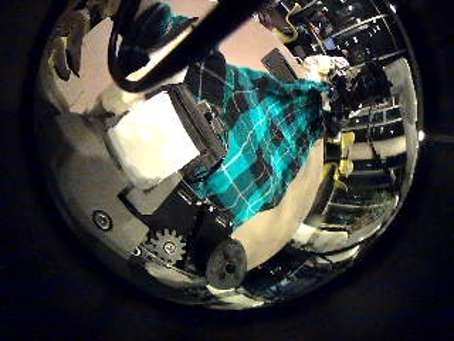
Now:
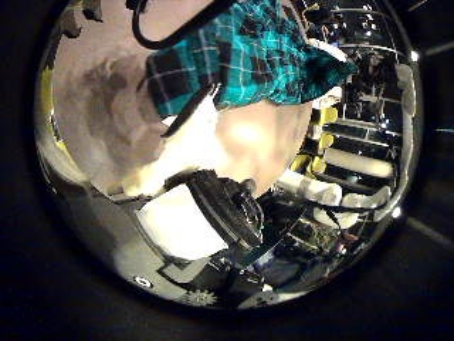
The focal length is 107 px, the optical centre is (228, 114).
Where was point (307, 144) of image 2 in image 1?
[329, 149]
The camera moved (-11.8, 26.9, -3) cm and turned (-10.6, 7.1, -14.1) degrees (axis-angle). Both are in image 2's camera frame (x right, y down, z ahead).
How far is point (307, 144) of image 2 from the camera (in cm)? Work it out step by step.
Same point in image 1: (329, 149)
Lens distortion: too large to triangulate
Depth ≈ 274.8 cm
